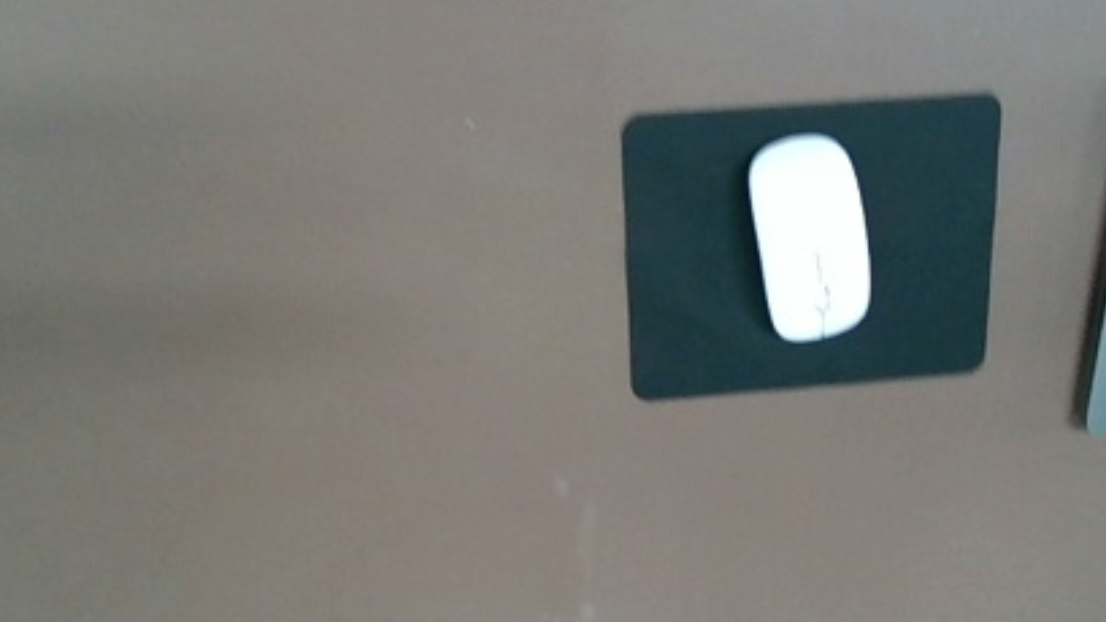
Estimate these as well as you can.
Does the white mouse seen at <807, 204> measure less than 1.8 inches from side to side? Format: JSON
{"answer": false}
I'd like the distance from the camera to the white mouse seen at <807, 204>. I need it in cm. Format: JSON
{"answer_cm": 54.4}
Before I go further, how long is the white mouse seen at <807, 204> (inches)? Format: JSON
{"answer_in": 4.3}
